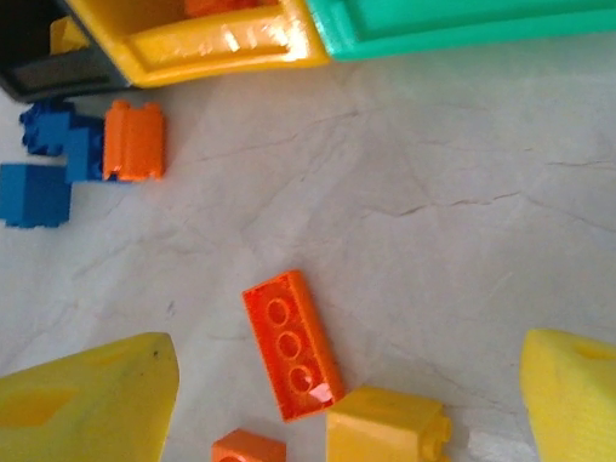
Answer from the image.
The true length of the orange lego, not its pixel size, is 6.3 centimeters.
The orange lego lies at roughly 22.5 centimeters from the camera.
